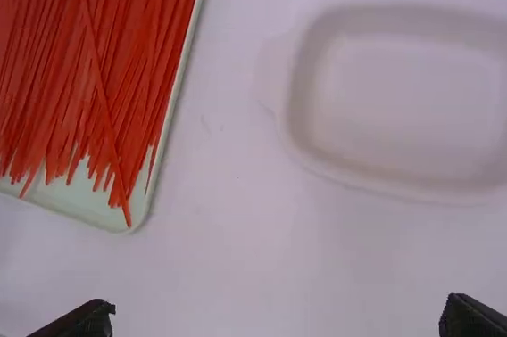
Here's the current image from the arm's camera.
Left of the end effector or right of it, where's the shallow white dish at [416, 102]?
Right.
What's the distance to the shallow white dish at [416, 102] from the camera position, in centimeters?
Roughly 29.0 centimeters.
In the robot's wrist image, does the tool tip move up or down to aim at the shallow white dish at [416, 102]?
Up.
